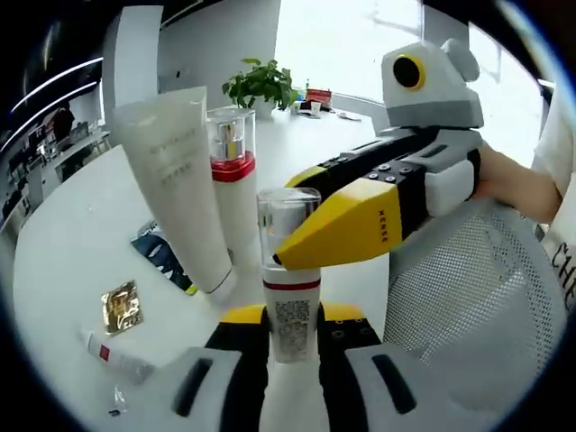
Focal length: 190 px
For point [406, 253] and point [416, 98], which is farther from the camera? Point [406, 253].
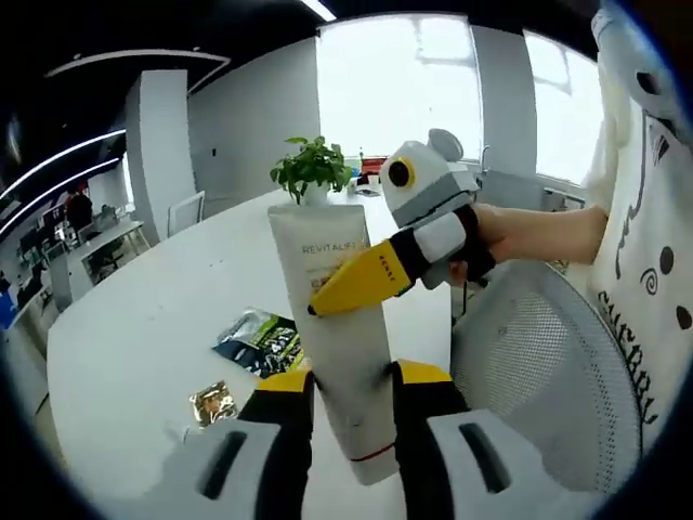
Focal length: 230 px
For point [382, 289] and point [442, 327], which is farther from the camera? Point [442, 327].
